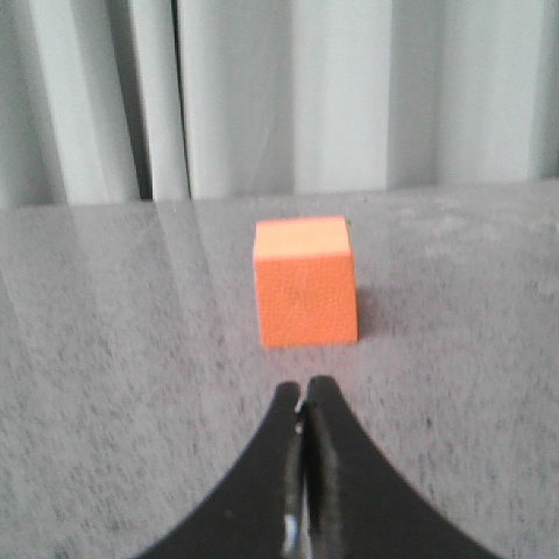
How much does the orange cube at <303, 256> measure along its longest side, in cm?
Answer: roughly 8 centimetres
